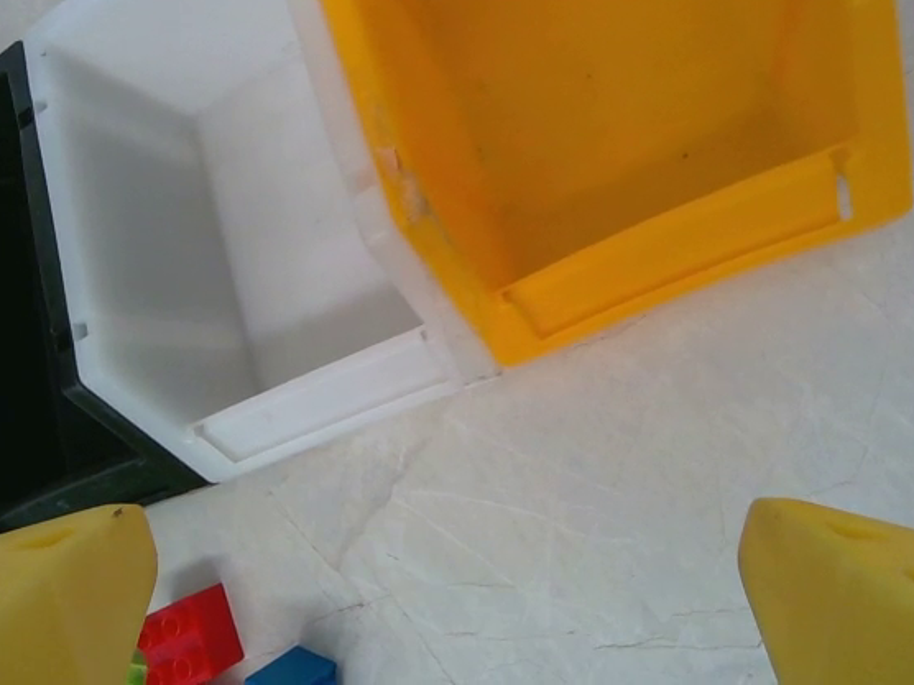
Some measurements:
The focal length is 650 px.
### Distance the end effector must still advance to draw level with the white bin at pixel (311, 391)? Answer in meters.
0.112 m

### What would it take, sideways and vertically, for the arm to point at the red brick? Answer in meters.
Left by 0.099 m, then down by 0.159 m

### How does the arm need to move the fingertips, in the gripper frame, to reach the orange-yellow bin at pixel (656, 266)? Answer in meters.
Right by 0.057 m, then up by 0.003 m, then forward by 0.090 m

